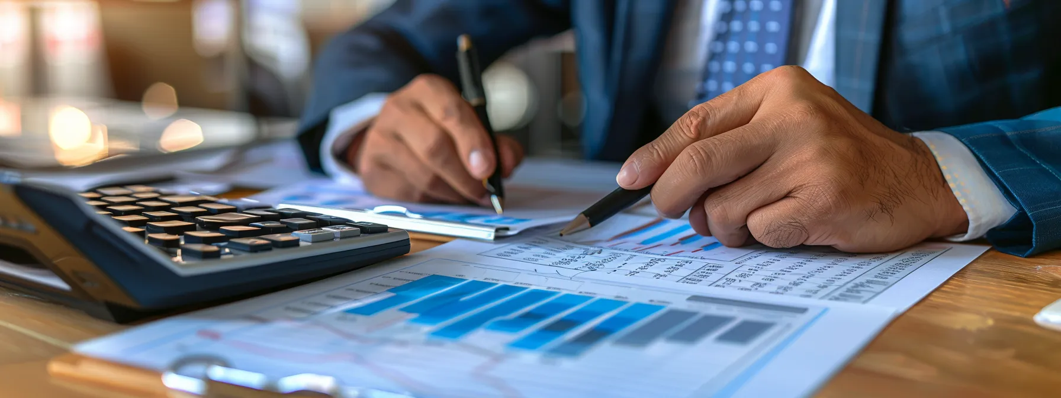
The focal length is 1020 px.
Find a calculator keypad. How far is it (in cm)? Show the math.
Position in the image: (216, 224)
Edges: (81, 196), (386, 230)
Size in pixels = √((386 − 81)² + (230 − 196)²) = 307 px
Actual size ≈ 14.0 cm
Depth = focal length × actual size / size in pixels = 1020 × 14.0 / 307 = 46.5 cm
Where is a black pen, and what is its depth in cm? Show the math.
Position in the image: (481, 112)
Edges: (462, 35), (502, 211)
Size in pixels = √((502 − 462)² + (211 − 35)²) = 180 px
Actual size ≈ 12.1 cm
Depth = focal length × actual size / size in pixels = 1020 × 12.1 / 180 = 68.6 cm
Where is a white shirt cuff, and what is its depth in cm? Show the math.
Position in the image: (968, 185)
Edges: (935, 132), (994, 226)
Size in pixels = √((994 − 935)² + (226 − 132)²) = 111 px
Actual size ≈ 5.9 cm
Depth = focal length × actual size / size in pixels = 1020 × 5.9 / 111 = 54.2 cm
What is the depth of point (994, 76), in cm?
74.9
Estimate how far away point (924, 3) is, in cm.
74.4
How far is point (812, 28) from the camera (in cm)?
83.8
